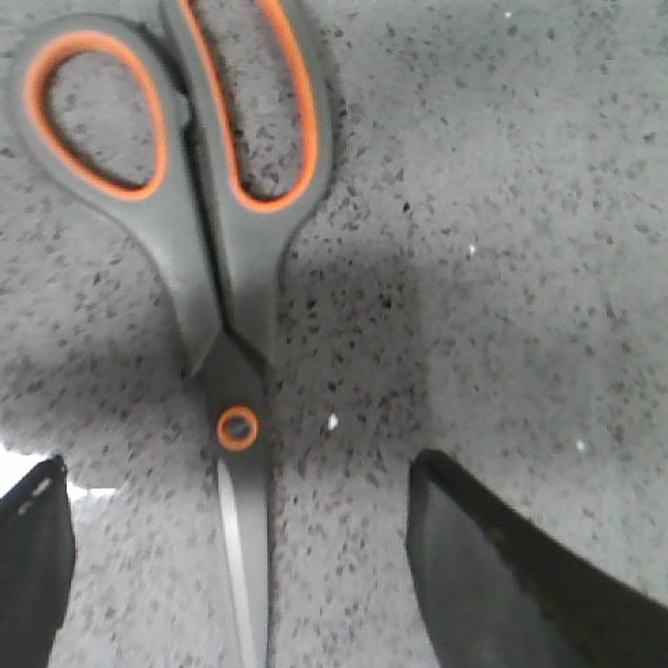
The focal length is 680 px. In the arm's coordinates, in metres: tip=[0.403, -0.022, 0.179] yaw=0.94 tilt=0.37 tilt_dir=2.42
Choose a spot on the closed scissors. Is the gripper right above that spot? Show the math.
Closed scissors: pixel (208, 209)
Where the gripper would land: (232, 443)
Offset right in the image ≈ -0.005 m
Offset up in the image ≈ 0.061 m
Image right, in the arm's axes = (cos(yaw), sin(yaw)) = (cos(0.94), sin(0.94)) = (0.590, 0.808)
Image up, in the arm's axes = (-sin(yaw), cos(yaw)) = (-0.808, 0.590)
Move = offset right × image right + offset up × image up = -0.005 × (0.590, 0.808) + 0.061 × (-0.808, 0.590) = (-0.052, 0.032) m
New position = tip + move = (0.403, -0.022) + (-0.052, 0.032) = (0.351, 0.010) m
Length of the move = √((-0.052)² + 0.032²) = 0.061 m
Lined up (within 0.02 m)? 0.061 ≥ 0.02, so no
